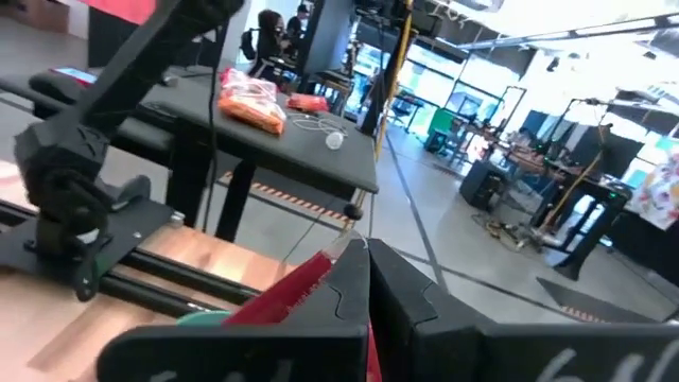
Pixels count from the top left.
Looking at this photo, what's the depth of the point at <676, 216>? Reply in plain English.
427 cm from the camera.

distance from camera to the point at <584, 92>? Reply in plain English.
Estimated at 444 cm.

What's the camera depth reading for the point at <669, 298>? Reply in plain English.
Depth: 408 cm.

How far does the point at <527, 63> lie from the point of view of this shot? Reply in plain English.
483 cm from the camera.

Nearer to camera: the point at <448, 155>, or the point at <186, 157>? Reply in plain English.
The point at <186, 157> is closest.

